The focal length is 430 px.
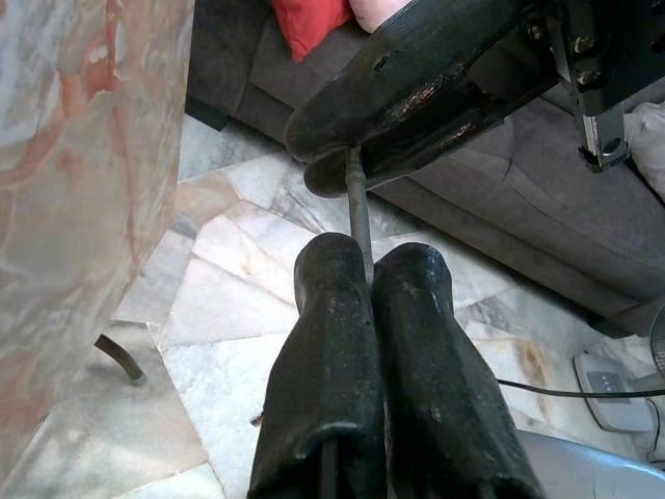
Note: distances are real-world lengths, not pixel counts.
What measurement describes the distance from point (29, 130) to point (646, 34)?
1.050ft

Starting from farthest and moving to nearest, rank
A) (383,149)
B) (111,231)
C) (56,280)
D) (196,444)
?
(196,444) → (111,231) → (56,280) → (383,149)

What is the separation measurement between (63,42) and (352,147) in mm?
253

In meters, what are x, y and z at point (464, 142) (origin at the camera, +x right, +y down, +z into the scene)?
(0.040, -0.033, 0.126)

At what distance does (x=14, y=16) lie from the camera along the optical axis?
22.0cm

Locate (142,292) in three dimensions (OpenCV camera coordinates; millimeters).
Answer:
(-396, 85, 852)

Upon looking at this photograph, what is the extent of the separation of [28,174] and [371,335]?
31.2cm

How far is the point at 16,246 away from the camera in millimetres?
301

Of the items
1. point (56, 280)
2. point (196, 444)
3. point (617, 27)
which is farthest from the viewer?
point (196, 444)

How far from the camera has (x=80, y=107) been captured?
1.021ft

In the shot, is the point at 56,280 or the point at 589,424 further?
the point at 589,424

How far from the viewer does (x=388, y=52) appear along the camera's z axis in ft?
0.340

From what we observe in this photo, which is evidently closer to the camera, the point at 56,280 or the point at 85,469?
the point at 56,280

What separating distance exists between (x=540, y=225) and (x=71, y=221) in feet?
3.603

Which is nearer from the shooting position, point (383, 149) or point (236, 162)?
point (383, 149)

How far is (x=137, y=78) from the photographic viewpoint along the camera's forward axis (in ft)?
1.266

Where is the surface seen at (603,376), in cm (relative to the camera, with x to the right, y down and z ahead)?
(87.1, 40.6, 133.7)

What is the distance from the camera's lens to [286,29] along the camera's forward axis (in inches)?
35.12

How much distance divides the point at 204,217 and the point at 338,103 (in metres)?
0.967

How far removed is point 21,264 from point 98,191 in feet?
0.350

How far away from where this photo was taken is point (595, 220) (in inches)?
43.10

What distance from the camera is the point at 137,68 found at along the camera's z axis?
37.8cm

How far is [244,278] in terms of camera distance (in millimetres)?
975
